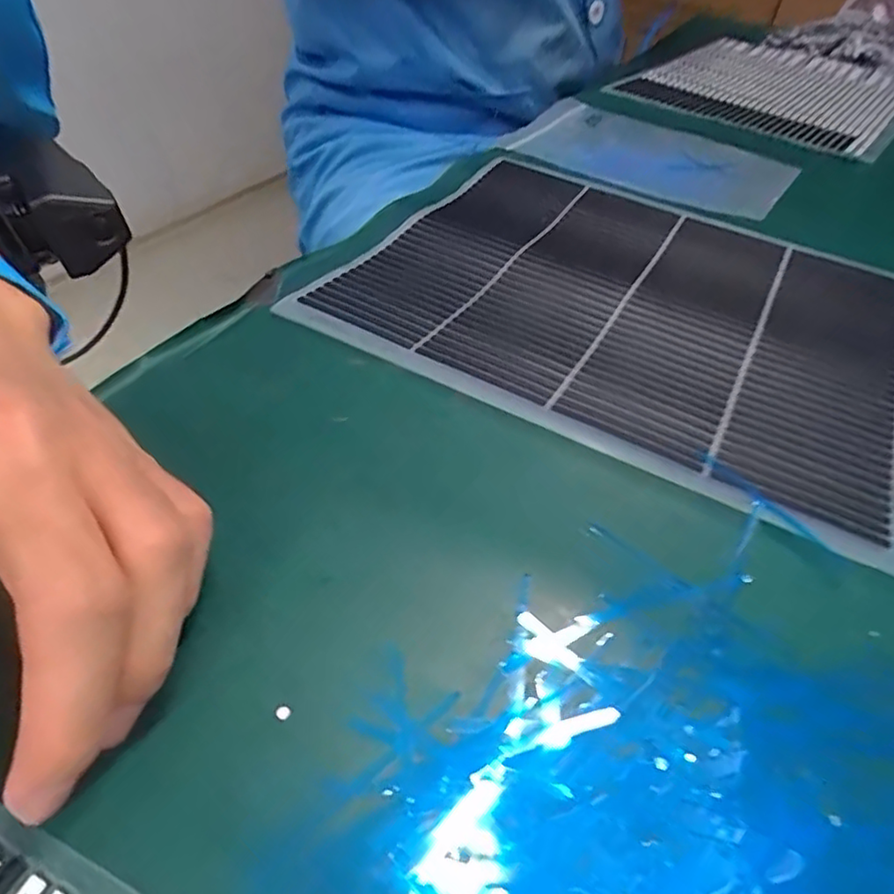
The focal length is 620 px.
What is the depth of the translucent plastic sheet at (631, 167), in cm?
44.8
